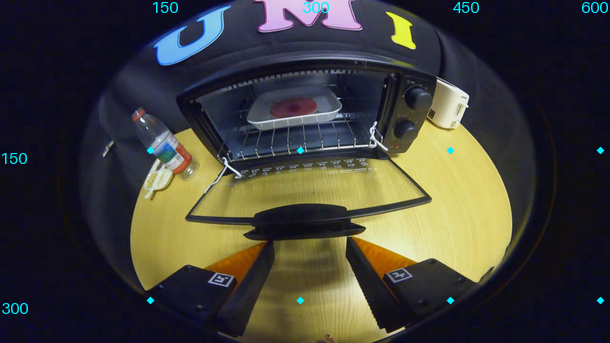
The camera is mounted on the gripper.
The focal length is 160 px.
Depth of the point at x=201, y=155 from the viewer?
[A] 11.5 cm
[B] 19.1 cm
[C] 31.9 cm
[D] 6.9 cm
[C]
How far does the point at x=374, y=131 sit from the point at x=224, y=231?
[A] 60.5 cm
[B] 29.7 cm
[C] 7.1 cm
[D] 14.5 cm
[B]
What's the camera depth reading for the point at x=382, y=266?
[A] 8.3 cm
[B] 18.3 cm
[A]
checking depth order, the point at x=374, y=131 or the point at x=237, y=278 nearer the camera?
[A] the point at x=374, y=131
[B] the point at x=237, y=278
[B]
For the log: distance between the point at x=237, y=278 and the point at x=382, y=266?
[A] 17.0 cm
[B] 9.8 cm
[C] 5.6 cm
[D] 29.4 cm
[B]
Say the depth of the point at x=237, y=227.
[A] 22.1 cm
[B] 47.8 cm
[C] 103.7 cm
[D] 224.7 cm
[A]
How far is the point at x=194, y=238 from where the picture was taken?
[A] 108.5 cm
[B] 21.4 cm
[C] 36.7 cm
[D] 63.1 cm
[B]
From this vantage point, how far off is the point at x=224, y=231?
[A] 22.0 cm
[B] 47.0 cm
[A]
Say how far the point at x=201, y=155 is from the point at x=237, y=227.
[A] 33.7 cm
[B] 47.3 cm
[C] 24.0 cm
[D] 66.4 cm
[C]
